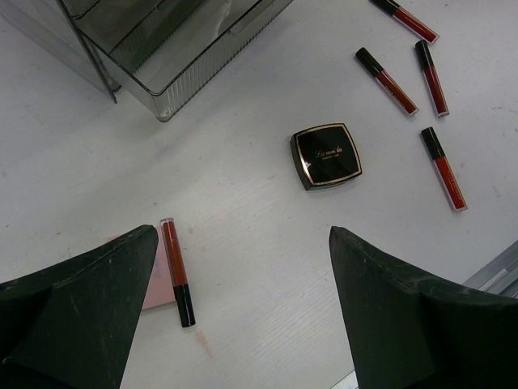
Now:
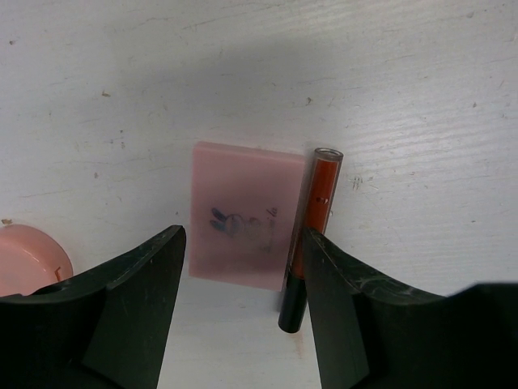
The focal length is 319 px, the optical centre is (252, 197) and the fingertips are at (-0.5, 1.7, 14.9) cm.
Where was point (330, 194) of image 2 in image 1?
[174, 236]
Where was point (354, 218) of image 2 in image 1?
[198, 247]
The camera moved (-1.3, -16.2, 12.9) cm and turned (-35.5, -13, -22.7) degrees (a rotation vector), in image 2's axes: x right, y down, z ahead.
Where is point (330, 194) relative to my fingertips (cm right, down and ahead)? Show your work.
Match in image 1: (174, 236)
Lens distortion: small
Without the rotation = (174, 236) rotated by (35.5, 13, 22.7) degrees = (276, 6)
Shift in y = 6 - 194 = -188 px
Pixels from centre = 6 - 197 = -191 px
Depth = (focal length · move down - pixels from centre · move ahead) / shift = (319 · (-16.2) - (-191) · 12.9) / (-188) = (-5167.8 - (-2463.9)) / (-188) = -2703.9 / (-188) = 14.4 cm
Right of the camera = (x - centre x) · depth / focal length = (330 - 252) · 14.4 / 319 = 3.5 cm
Down from the camera = (y - centre y) · depth / focal length = (194 - 197) · 14.4 / 319 = -0.1 cm
Offset = (right, down, depth) - fingertips = (3.5, -0.1, 14.4) - (-0.5, 1.7, 14.9) = (4.0, -1.8, -0.5) cm
Between the fingers? maybe
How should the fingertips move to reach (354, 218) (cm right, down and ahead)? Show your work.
Match in image 1: (198, 247)
Lens distortion: small
Without the rotation = (198, 247) rotated by (35.5, 13, 22.7) degrees = (296, 30)
Shift in y = 30 - 218 = -188 px
Pixels from centre = 30 - 197 = -167 px
Depth = (focal length · move down - pixels from centre · move ahead) / shift = (319 · (-16.2) - (-167) · 12.9) / (-188) = (-5167.8 - (-2154.3)) / (-188) = -3013.5 / (-188) = 16.0 cm
Right of the camera = (x - centre x) · depth / focal length = (354 - 252) · 16.0 / 319 = 5.1 cm
Down from the camera = (y - centre y) · depth / focal length = (218 - 197) · 16.0 / 319 = 1.1 cm
Offset = (right, down, depth) - fingertips = (5.1, 1.1, 16.0) - (-0.5, 1.7, 14.9) = (5.6, -0.6, 1.1) cm
Between the fingers? no
